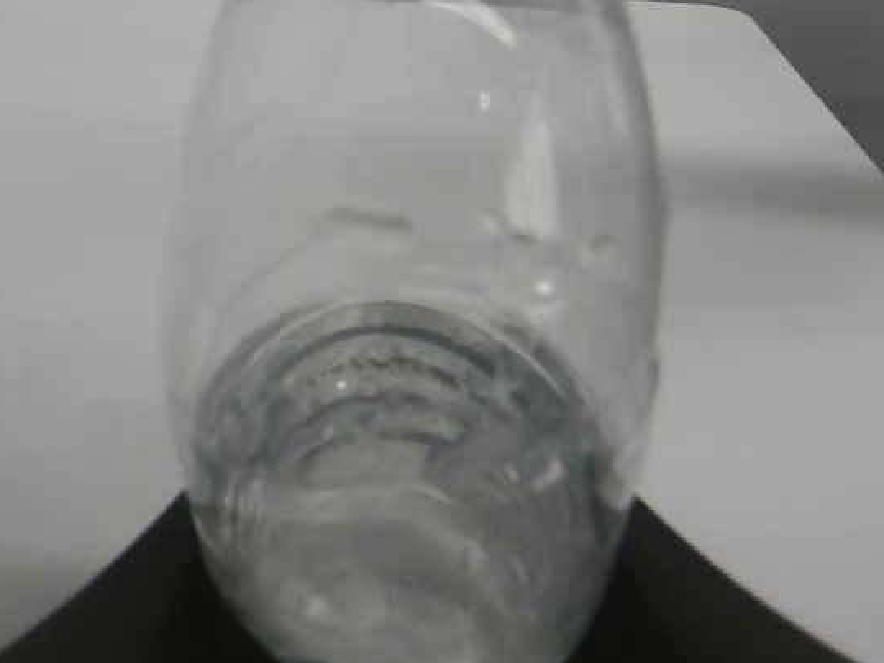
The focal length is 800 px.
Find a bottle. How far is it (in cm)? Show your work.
Position in the image: (415, 251)
Opposite edges: (166, 313), (655, 313)
Apparent span = 655 − 166 = 489 px
True span ≈ 16.1 cm
Depth = focal length × true span ÷ apparent span = 800 × 16.1 ÷ 489 = 26.3 cm
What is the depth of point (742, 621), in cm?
7.8
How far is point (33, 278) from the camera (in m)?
0.26
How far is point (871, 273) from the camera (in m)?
0.32
